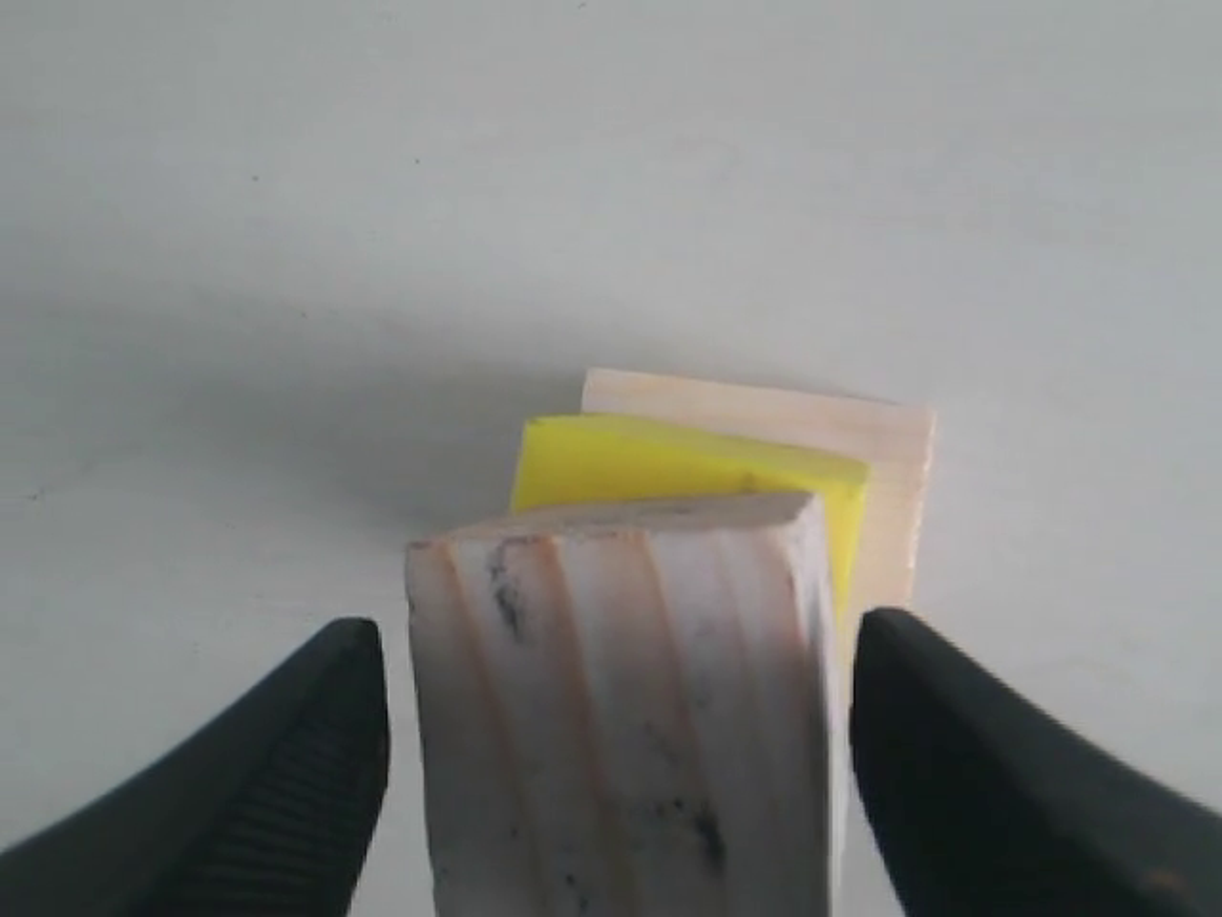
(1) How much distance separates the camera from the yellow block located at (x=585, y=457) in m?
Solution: 0.164 m.
